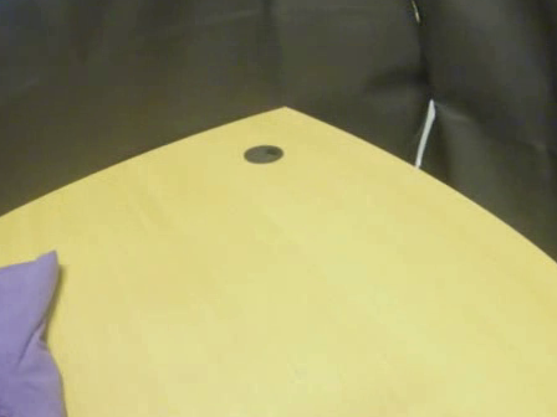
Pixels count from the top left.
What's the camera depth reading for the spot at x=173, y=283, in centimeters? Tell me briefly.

Approximately 35.4 centimeters.

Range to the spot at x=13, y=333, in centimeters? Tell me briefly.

Somewhere near 28.2 centimeters.

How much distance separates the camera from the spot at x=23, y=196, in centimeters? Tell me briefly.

52.5 centimeters from the camera.

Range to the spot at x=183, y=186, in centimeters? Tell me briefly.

Estimated at 51.4 centimeters.

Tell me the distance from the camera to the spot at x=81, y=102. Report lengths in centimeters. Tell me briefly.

The camera is 50.9 centimeters from the spot at x=81, y=102.

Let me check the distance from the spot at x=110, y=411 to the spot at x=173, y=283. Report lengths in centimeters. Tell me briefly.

It comes to 15.0 centimeters.

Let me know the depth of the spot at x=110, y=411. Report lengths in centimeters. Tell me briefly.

Somewhere near 23.4 centimeters.

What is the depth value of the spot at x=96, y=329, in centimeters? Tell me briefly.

Depth: 30.7 centimeters.

